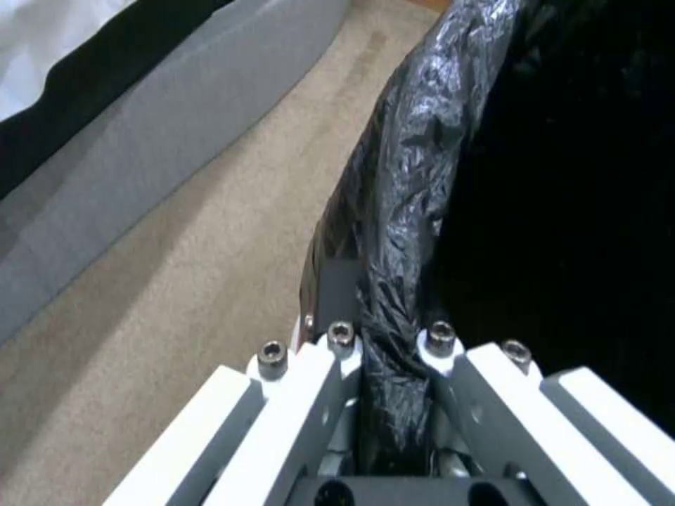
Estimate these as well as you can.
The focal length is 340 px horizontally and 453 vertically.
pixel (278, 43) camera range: 70.7 centimeters
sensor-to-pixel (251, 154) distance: 70.1 centimeters
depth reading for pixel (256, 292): 55.4 centimeters
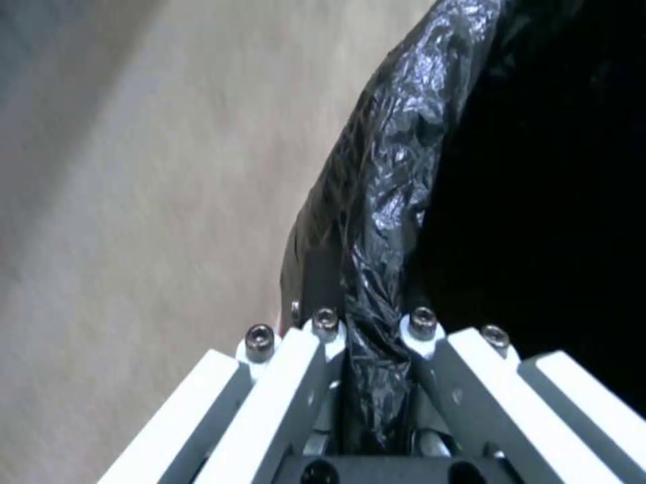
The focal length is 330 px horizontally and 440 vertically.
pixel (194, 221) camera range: 44.1 centimeters
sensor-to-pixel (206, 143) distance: 49.0 centimeters
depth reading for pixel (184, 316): 39.5 centimeters
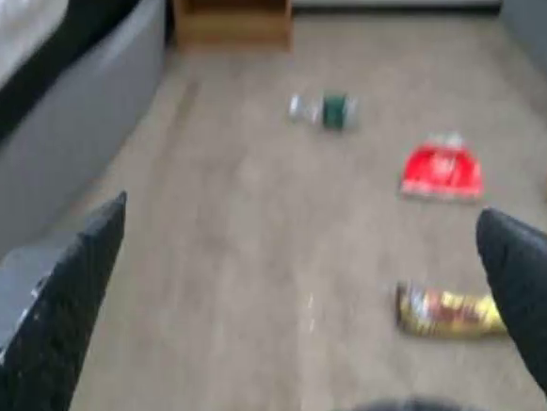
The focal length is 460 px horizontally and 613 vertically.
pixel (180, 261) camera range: 85.2 centimeters
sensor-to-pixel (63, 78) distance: 94.7 centimeters
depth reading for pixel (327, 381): 66.8 centimeters
